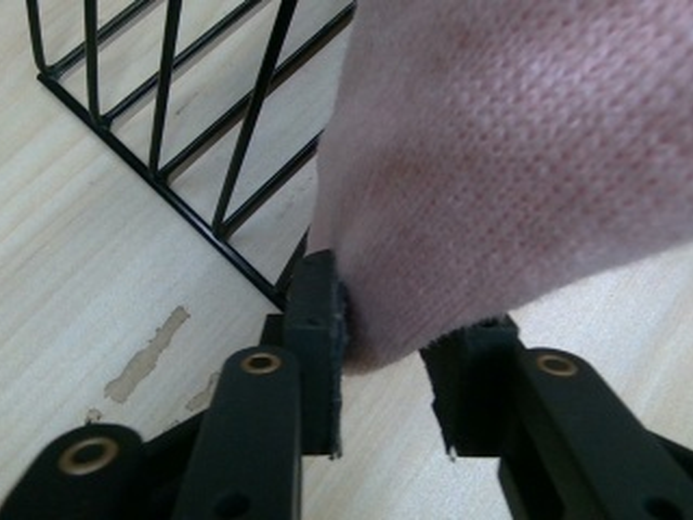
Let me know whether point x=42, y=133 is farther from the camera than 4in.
yes
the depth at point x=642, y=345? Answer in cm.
about 18cm
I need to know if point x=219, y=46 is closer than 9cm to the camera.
no
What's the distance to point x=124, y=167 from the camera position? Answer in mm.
about 178mm
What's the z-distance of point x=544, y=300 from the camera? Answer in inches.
about 7in
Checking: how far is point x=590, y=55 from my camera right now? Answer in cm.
about 6cm
